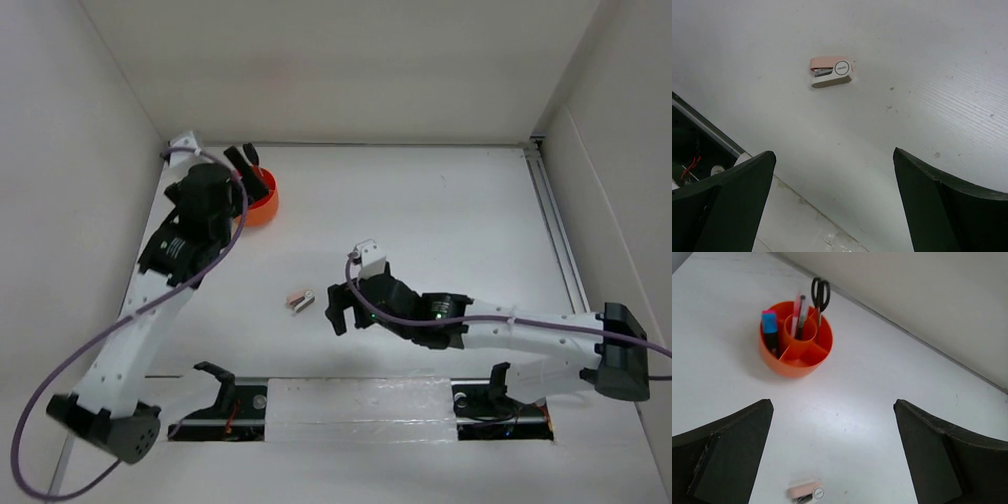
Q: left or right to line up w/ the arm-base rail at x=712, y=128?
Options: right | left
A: left
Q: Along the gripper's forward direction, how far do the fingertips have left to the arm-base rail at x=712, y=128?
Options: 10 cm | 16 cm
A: 16 cm
